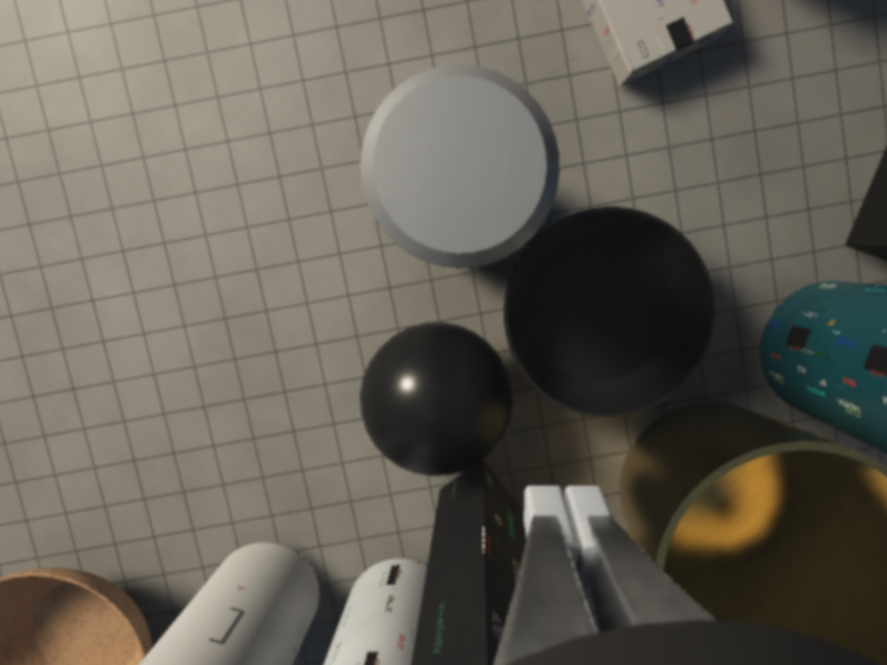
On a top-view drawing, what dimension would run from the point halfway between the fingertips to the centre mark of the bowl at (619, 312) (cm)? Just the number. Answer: 4.9
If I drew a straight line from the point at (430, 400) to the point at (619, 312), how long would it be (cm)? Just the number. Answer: 10.6
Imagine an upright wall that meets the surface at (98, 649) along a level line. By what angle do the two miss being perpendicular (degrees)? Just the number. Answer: 0
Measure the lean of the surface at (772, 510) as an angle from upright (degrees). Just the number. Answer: 90
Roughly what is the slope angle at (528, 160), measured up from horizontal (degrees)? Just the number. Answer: 0
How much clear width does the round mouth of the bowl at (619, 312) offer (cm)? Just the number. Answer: 8.8
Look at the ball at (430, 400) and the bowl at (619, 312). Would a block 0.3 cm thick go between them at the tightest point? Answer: Yes
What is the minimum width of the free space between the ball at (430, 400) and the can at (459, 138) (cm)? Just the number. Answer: 2.7
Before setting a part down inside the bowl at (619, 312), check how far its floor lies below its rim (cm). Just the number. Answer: 2.6
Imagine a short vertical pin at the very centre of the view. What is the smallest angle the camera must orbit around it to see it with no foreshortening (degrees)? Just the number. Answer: 82
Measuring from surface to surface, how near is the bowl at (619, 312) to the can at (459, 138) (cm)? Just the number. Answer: 0.6
